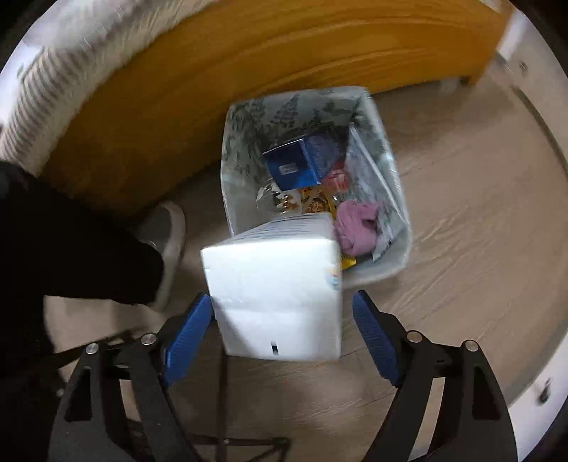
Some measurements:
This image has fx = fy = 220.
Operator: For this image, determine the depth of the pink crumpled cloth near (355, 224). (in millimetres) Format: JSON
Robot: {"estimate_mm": 284}
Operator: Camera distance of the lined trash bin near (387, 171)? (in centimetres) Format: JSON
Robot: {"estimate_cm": 22.6}
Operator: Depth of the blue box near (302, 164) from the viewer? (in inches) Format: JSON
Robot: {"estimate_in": 10.1}
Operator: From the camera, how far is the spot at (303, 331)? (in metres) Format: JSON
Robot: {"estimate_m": 0.104}
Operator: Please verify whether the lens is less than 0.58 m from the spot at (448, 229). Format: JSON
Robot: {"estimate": true}
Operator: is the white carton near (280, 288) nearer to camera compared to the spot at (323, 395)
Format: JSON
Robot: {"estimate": true}
